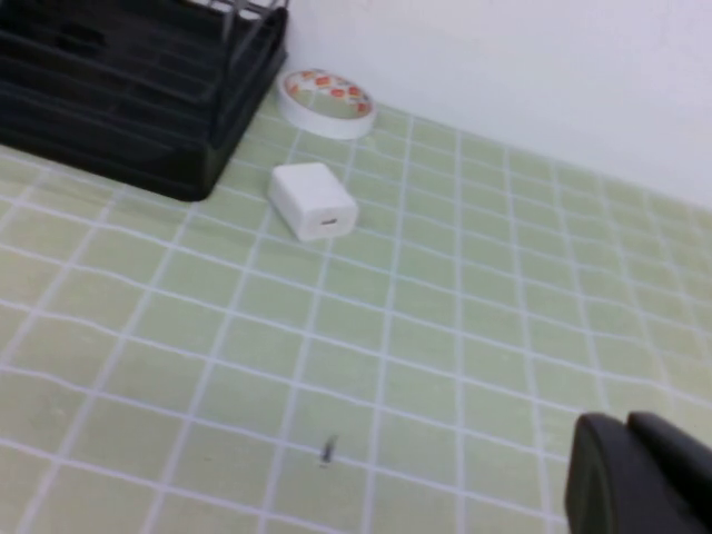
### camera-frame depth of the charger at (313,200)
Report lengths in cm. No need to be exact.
48 centimetres

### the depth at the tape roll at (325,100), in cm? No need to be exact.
66 centimetres

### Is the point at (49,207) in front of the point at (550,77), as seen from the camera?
Yep

